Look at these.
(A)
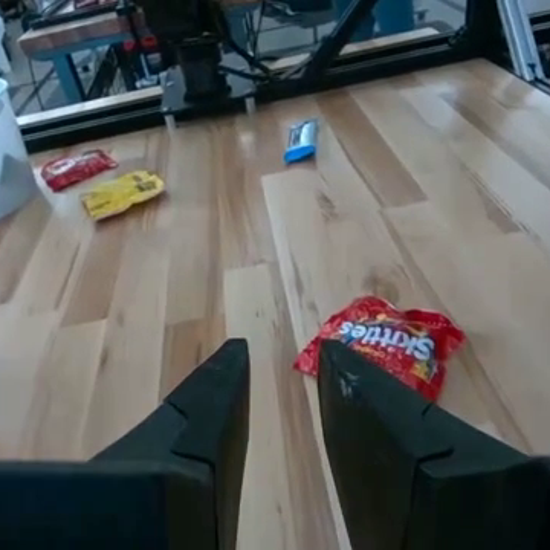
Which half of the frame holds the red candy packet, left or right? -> right
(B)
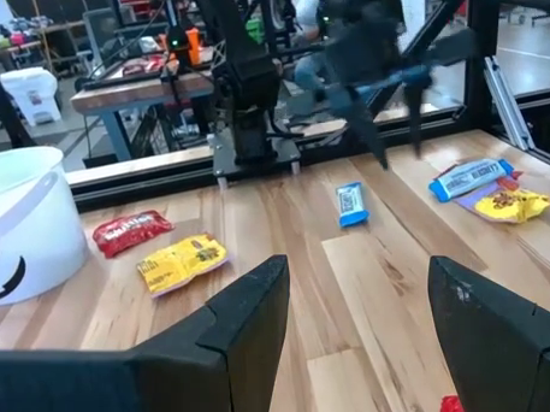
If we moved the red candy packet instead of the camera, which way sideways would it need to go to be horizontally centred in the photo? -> right
